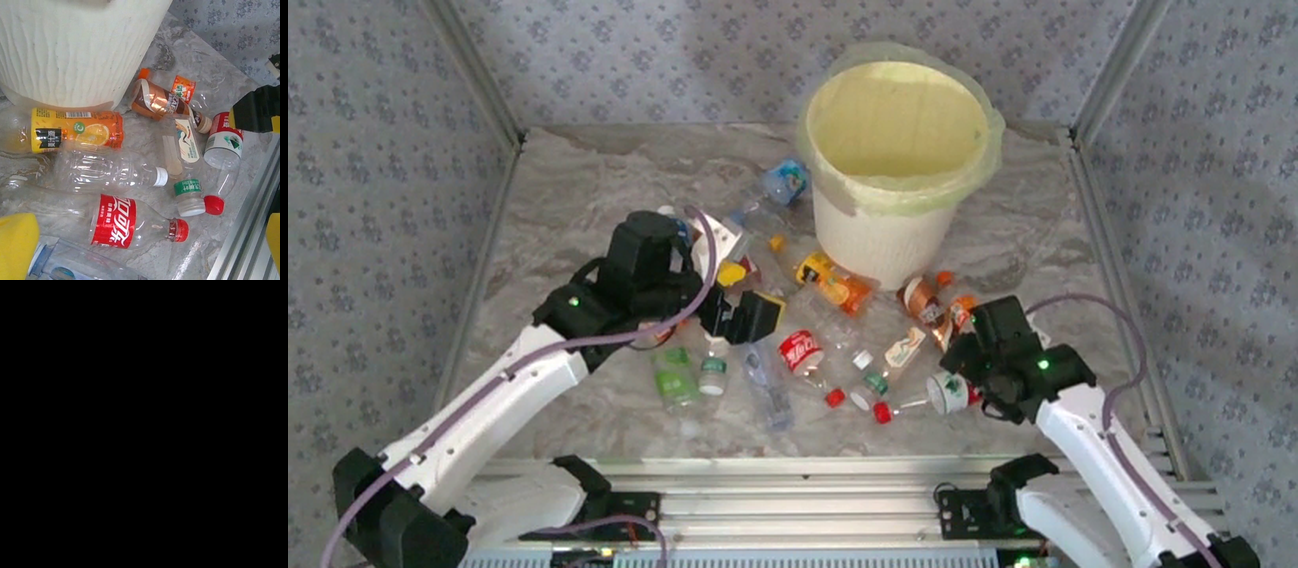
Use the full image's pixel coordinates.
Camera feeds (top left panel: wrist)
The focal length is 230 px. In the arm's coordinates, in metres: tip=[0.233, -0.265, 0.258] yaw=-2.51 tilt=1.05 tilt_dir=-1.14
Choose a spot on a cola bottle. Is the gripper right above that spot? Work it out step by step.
Cola bottle: at (117, 222)
Where the gripper would land: (89, 266)
Gap right in the image ≈ 0.020 m
Gap up in the image ≈ 0.042 m
Image right, in the arm's axes = (cos(yaw), sin(yaw)) = (cos(-2.51), sin(-2.51)) = (-0.807, -0.590)
Image up, in the arm's axes = (-sin(yaw), cos(yaw)) = (0.590, -0.807)
Move = gap right × image right + gap up × image up = 0.020 × (-0.807, -0.590) + 0.042 × (0.590, -0.807) = (0.009, -0.046) m
New position = tip + move = (0.233, -0.265) + (0.009, -0.046) = (0.242, -0.311) m
Length of the move = √(0.009² + (-0.046)²) = 0.047 m
Lined up (within 0.02 m)? 0.047 ≥ 0.02, so no
